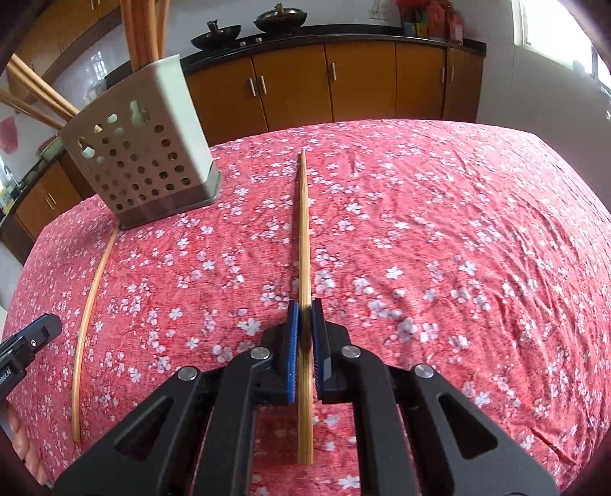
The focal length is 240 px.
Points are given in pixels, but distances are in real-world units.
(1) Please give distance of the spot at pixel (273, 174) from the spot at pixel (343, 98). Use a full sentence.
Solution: The actual distance between the spot at pixel (273, 174) and the spot at pixel (343, 98) is close to 121.3 cm.
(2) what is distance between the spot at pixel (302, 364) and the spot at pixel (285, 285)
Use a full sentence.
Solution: Taking depth into account, the spot at pixel (302, 364) and the spot at pixel (285, 285) are 5.2 cm apart.
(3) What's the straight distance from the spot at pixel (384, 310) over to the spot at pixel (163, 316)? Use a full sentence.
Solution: Taking depth into account, the spot at pixel (384, 310) and the spot at pixel (163, 316) are 14.4 cm apart.
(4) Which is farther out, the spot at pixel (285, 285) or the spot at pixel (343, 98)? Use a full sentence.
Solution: In terms of distance to the camera, between the spot at pixel (285, 285) and the spot at pixel (343, 98) the larger belongs to the spot at pixel (343, 98).
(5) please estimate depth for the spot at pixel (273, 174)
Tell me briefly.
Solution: The depth of the spot at pixel (273, 174) is 22.5 cm.
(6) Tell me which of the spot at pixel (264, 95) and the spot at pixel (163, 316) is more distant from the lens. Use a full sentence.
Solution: Of the spot at pixel (264, 95) and the spot at pixel (163, 316), the camera is farther from the spot at pixel (264, 95).
